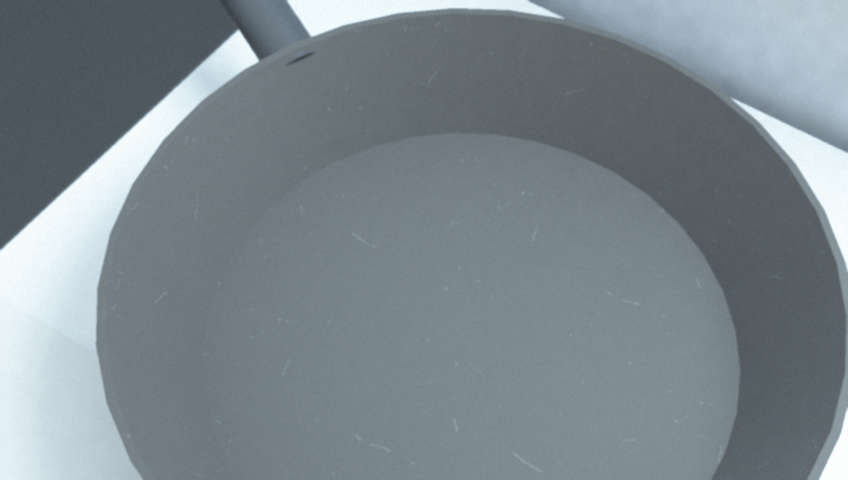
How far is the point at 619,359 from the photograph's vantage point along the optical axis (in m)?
0.41

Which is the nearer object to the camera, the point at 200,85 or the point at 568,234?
the point at 568,234

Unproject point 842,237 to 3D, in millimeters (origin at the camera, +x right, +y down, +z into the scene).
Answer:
(157, -1, 451)

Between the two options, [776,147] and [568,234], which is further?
[568,234]

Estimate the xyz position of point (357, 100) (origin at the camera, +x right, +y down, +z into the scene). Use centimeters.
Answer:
(-2.5, -5.3, 45.8)

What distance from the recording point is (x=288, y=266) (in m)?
0.43

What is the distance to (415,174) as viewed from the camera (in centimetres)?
46.0

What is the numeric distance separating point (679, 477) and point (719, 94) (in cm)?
13.7

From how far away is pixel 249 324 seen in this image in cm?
42.2

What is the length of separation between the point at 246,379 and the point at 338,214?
7.5cm

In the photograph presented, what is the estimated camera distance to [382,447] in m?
0.40

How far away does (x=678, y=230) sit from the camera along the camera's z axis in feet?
1.46

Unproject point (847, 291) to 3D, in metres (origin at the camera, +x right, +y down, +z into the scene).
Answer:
(0.134, 0.016, 0.382)

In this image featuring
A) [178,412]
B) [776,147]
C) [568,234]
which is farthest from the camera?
[568,234]

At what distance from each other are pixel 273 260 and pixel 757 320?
17.2 cm

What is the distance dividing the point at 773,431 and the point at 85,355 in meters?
0.23

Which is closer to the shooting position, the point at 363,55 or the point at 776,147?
the point at 776,147

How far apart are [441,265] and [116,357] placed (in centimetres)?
12.3

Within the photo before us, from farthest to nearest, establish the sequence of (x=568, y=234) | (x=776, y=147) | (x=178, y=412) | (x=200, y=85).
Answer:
(x=200, y=85), (x=568, y=234), (x=776, y=147), (x=178, y=412)

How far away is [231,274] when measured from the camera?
0.43 metres

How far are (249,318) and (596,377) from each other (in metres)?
0.12

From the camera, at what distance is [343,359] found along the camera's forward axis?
0.41 m

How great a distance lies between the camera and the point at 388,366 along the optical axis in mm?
412
